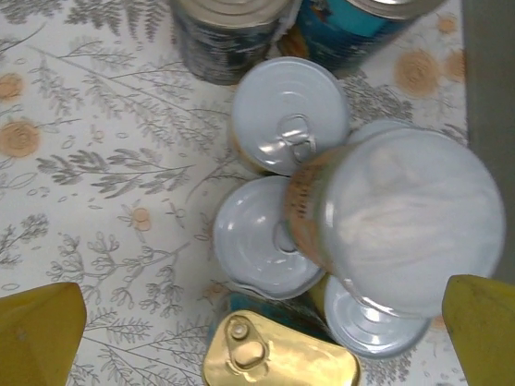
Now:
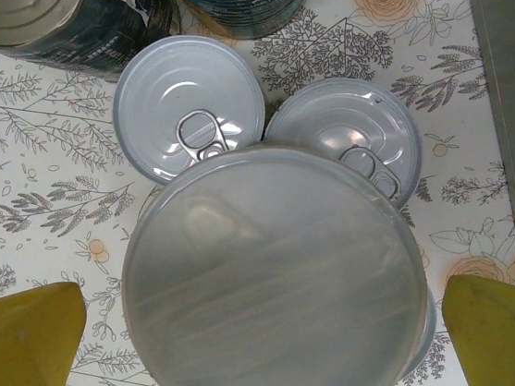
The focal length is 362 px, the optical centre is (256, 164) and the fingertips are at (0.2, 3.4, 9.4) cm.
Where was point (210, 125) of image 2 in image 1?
[305, 128]
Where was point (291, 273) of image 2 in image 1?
[436, 206]
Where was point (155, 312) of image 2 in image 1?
[354, 214]
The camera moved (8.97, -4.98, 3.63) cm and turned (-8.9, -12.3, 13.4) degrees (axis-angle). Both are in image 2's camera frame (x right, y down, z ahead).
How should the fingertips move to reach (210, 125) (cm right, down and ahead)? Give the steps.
In image 1: (305, 128)
Lens distortion: small
Corrected for the turn = (305, 128) rotated by (8.9, 12.3, -13.4) degrees = (372, 46)
Parallax in x = 372 − 210 = 162 px
Pixels from centre = 372 − 256 = 116 px
Depth = (focal length × move right − pixels from centre × move ahead) ÷ parallax = (362 × 8.97 − 116 × 3.63) ÷ 162 = (3247.14 − 421.08) ÷ 162 = 2826.06 ÷ 162 = 17.4 cm
Right of the camera = (x − centre x) × depth ÷ focal length = (210 − 256) × 17.4 ÷ 362 = -2.2 cm
Down from the camera = (y − centre y) × depth ÷ focal length = (125 − 164) × 17.4 ÷ 362 = -1.9 cm
From the fingertips = (right, down, depth) − fingertips = (-2.2, -1.9, 17.4) − (0.2, 3.4, 9.4) = (-2.4, -5.3, 8.0) cm
Between the fingers? no
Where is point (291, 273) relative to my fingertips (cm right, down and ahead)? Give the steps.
In image 1: (436, 206)
Lens distortion: small
Corrected for the turn = (436, 206) rotated by (8.9, 12.3, -13.4) degrees = (546, 93)
Parallax in x = 546 − 291 = 255 px
Pixels from centre = 546 − 256 = 290 px
Depth = (focal length × move right − pixels from centre × move ahead) ÷ parallax = (362 × 8.97 − 290 × 3.63) ÷ 255 = (3247.14 − 1052.7) ÷ 255 = 2194.44 ÷ 255 = 8.6 cm
Right of the camera = (x − centre x) × depth ÷ focal length = (291 − 256) × 8.6 ÷ 362 = 0.8 cm
Down from the camera = (y − centre y) × depth ÷ focal length = (273 − 164) × 8.6 ÷ 362 = 2.6 cm
From the fingertips = (right, down, depth) − fingertips = (0.8, 2.6, 8.6) − (0.2, 3.4, 9.4) = (0.6, -0.8, -0.8) cm
Between the fingers? maybe
